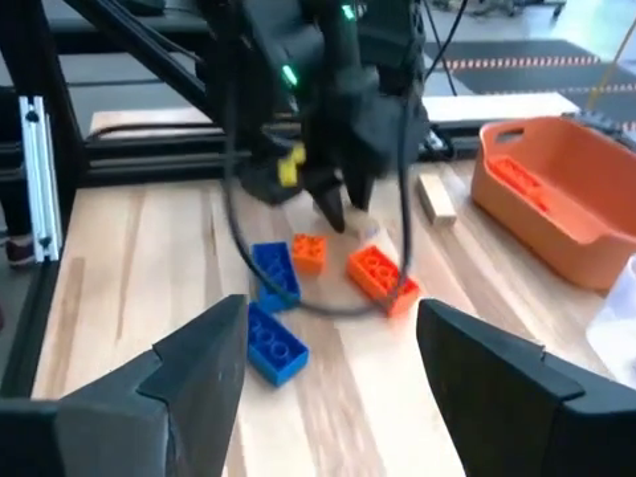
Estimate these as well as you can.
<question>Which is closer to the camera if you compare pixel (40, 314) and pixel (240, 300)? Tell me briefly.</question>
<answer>pixel (240, 300)</answer>
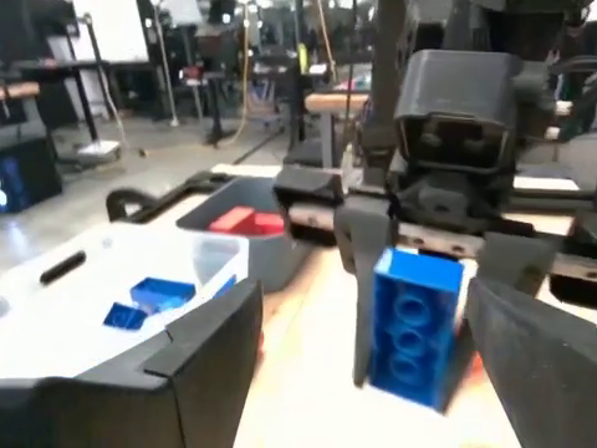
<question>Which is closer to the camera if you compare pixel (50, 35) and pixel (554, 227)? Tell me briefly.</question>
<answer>pixel (554, 227)</answer>
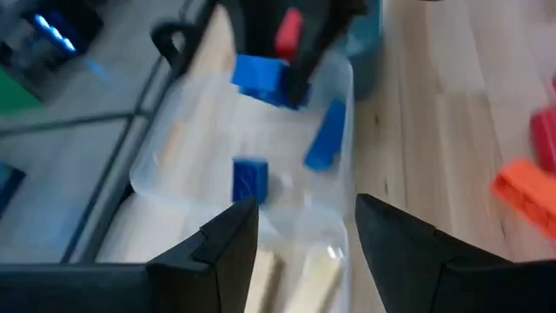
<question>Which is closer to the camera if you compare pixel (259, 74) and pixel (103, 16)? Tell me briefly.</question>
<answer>pixel (259, 74)</answer>
